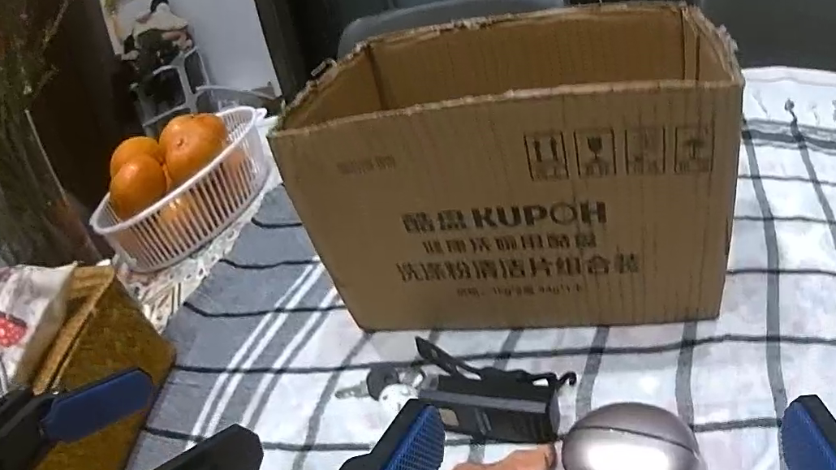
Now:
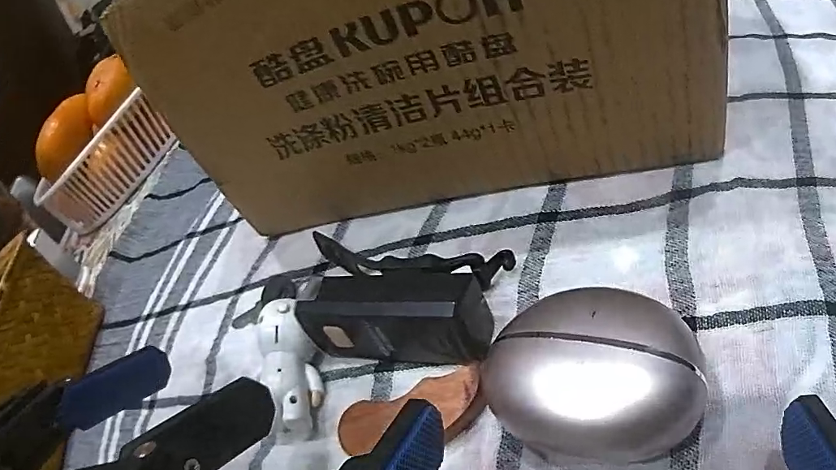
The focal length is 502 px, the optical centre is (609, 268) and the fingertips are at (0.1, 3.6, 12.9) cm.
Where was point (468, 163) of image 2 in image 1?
[544, 307]
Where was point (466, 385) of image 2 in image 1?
[545, 456]
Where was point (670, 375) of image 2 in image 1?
[678, 455]
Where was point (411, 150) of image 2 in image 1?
[506, 293]
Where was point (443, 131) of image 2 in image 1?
[533, 285]
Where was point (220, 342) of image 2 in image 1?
[323, 406]
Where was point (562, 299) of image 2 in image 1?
[611, 408]
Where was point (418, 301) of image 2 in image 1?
[515, 400]
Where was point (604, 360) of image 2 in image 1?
[636, 444]
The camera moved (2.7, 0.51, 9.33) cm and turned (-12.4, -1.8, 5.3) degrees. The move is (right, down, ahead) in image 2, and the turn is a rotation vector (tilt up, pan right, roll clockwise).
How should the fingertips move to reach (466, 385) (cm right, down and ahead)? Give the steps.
Match in image 1: (545, 456)
Lens distortion: small
Corrected for the turn = (545, 456) rotated by (12.4, 1.8, -5.3) degrees = (576, 343)
Shift in x = 576 - 466 = 110 px
Pixels from centre = 576 - 609 = -33 px
Depth = (focal length * move right - pixels from centre * move ahead) / shift = (502 * 2.7 - (-33) * 9.33) / 110 = (1355.4 - (-307.89)) / 110 = 1663.29 / 110 = 15.1 cm
Right of the camera ~ -4.6 cm
Down from the camera ~ 3.7 cm
Offset = (right, down, depth) - fingertips = (-4.6, 3.7, 15.1) - (0.1, 3.6, 12.9) = (-4.7, 0.1, 2.2) cm
Is that point where the fingertips would close? no
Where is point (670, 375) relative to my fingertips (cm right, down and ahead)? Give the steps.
Match in image 1: (678, 455)
Lens distortion: too large to triangulate
Depth by eye ~ 12.3 cm
Right of the camera = (x - centre x) * depth / focal length = (670 - 609) * 12.3 / 502 = 1.5 cm
Down from the camera = (y - centre y) * depth / focal length = (375 - 268) * 12.3 / 502 = 2.6 cm
Offset = (right, down, depth) - fingertips = (1.5, 2.6, 12.3) - (0.1, 3.6, 12.9) = (1.4, -1.0, -0.6) cm
Is that point where the fingertips would close? maybe
